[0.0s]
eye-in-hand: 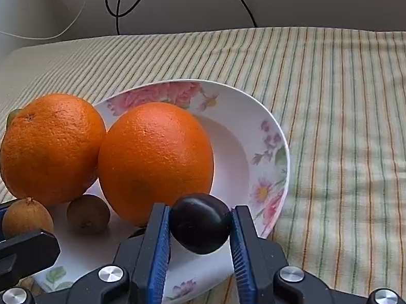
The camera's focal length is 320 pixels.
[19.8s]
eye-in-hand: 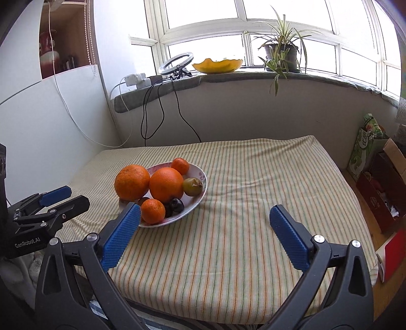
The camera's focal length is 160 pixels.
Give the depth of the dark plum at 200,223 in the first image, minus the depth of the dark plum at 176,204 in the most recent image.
-12 centimeters
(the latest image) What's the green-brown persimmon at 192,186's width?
3 centimeters
